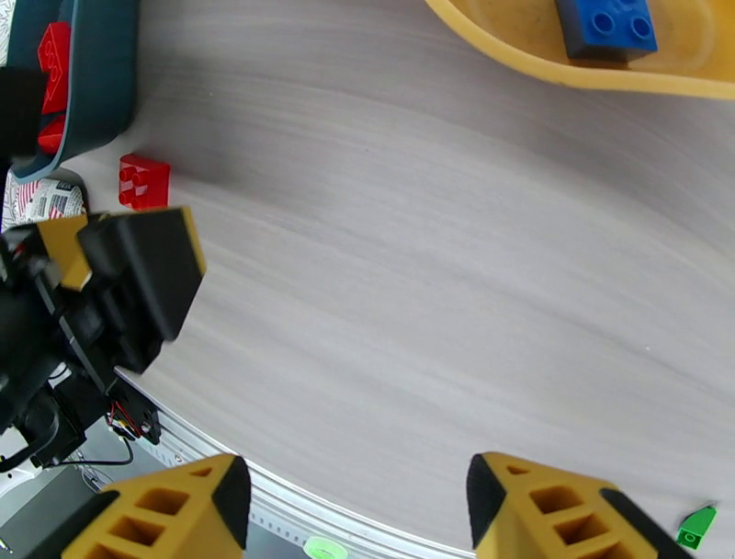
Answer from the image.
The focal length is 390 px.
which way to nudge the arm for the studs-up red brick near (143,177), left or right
left
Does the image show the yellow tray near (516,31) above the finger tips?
yes
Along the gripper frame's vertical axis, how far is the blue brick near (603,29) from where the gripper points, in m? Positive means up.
0.122
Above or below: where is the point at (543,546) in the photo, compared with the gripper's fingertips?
below
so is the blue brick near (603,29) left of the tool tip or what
no
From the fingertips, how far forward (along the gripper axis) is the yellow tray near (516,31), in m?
0.105
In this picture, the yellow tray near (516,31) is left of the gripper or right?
right
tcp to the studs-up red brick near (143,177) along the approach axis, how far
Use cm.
15.8
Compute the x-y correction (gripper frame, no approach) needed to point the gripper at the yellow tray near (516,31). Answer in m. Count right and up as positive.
(0.064, 0.123)
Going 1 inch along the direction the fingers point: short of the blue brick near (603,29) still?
yes
